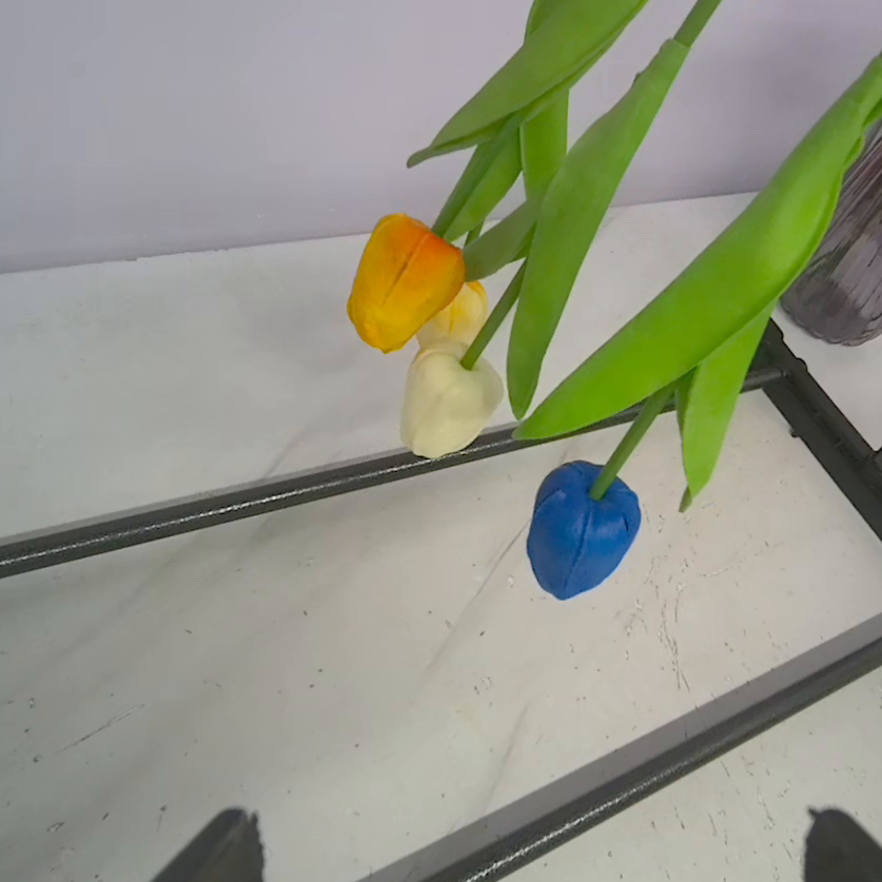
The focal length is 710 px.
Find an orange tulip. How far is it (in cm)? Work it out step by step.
Position in the image: (413, 266)
Edge pixels: (362, 339), (434, 235)
Span in the image = √((434 − 362)² + (339 − 235)²) = 126 px
Actual span ≈ 3.9 cm
Depth = focal length × actual span ÷ span in the image = 710 × 3.9 ÷ 126 = 22.0 cm
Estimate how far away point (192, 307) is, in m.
0.432
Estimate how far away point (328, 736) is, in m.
0.309
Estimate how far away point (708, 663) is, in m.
0.379
